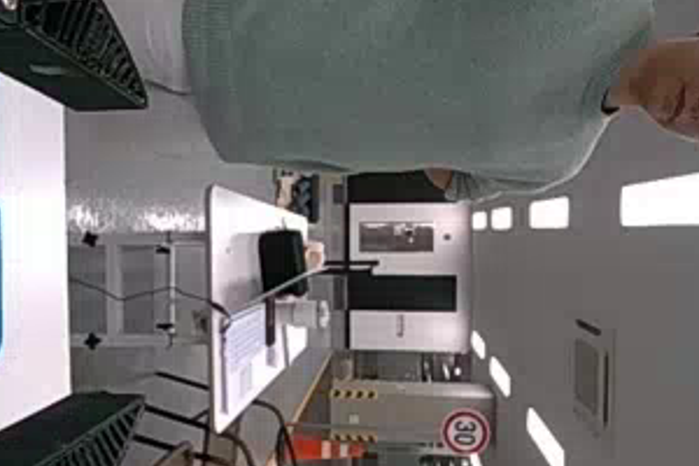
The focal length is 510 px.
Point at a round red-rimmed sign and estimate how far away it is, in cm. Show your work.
Pixel: (467, 432)
Endpoints: (441, 431), (488, 431)
Apparent size = 488 − 441 = 47 px
Physical size ≈ 44.8 cm
Depth = focal length × physical size ÷ apparent size = 510 × 44.8 ÷ 47 = 486.1 cm
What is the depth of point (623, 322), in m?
3.556
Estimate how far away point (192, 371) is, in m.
2.764
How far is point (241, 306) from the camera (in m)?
1.382
